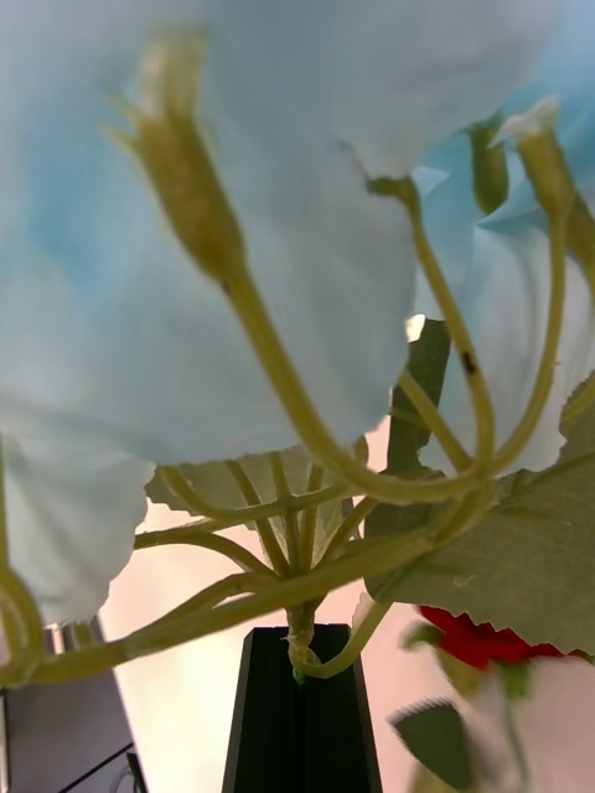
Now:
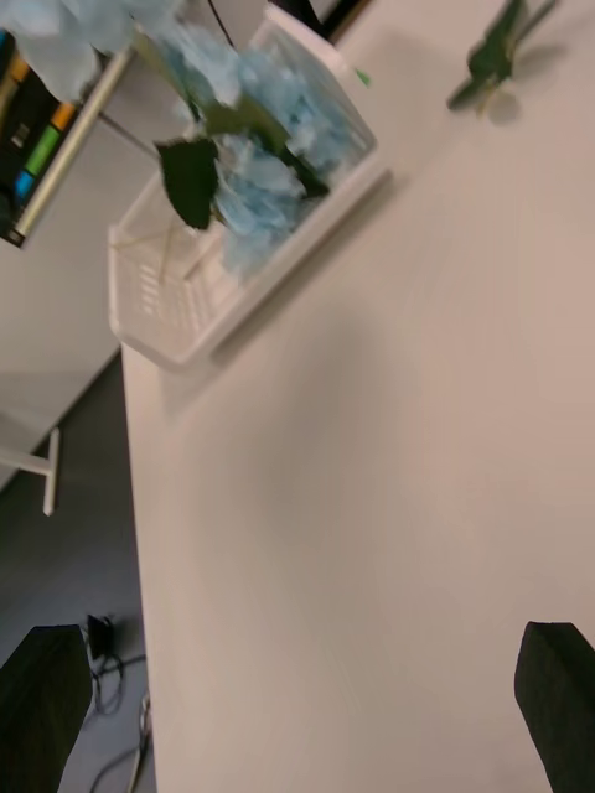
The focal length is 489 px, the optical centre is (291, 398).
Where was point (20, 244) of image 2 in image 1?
out of view
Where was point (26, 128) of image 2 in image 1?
out of view
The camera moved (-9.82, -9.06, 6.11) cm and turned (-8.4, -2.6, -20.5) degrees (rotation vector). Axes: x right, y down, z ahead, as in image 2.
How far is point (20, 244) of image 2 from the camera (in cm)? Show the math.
Same point in image 1: out of view, so can't triangulate
Depth ~ 162.8 cm
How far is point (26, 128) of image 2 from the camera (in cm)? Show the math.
Same point in image 1: out of view, so can't triangulate
Depth ~ 153.5 cm
